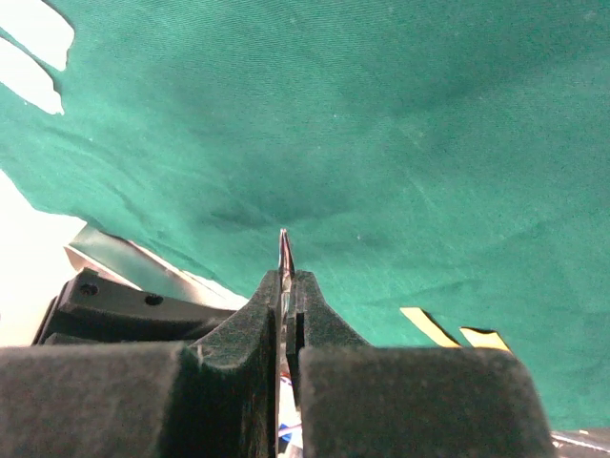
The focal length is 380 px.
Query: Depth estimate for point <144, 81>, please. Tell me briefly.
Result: Relative to the camera, point <144, 81> sits at a depth of 204 millimetres.
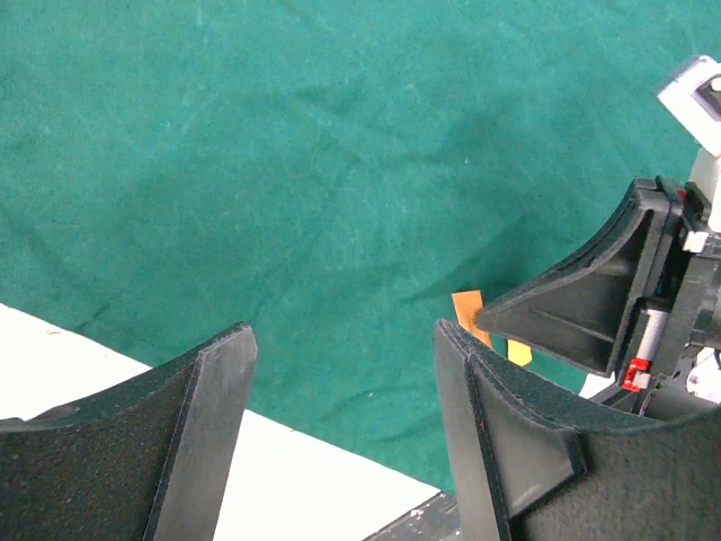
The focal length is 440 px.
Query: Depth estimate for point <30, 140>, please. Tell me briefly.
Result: Relative to the camera, point <30, 140> sits at a depth of 163 millimetres.
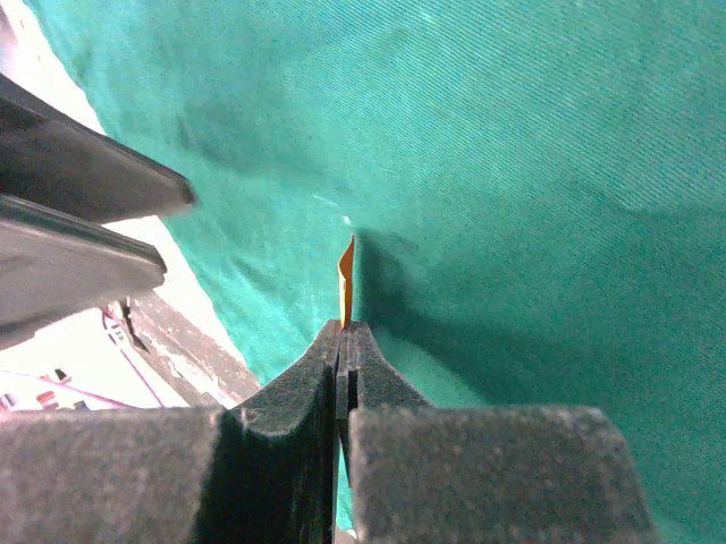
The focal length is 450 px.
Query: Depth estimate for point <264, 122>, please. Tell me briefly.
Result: Relative to the camera, point <264, 122> sits at a depth of 153 millimetres.
